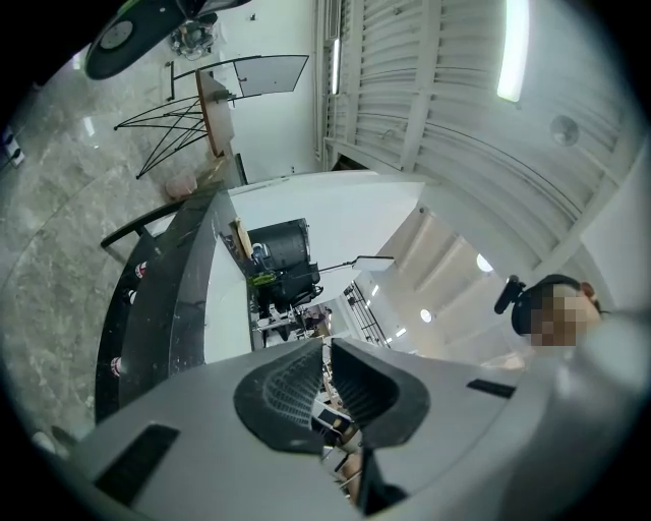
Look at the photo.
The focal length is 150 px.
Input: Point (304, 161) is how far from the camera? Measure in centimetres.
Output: The depth is 430.8 cm.
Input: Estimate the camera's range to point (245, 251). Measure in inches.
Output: Somewhere near 29.8 in.
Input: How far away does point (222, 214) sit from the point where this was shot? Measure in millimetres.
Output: It's roughly 523 mm from the lens.
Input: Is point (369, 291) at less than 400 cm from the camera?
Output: nope
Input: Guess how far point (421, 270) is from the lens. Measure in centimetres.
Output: I'd say 627.5 cm.
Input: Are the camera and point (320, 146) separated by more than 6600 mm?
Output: nope
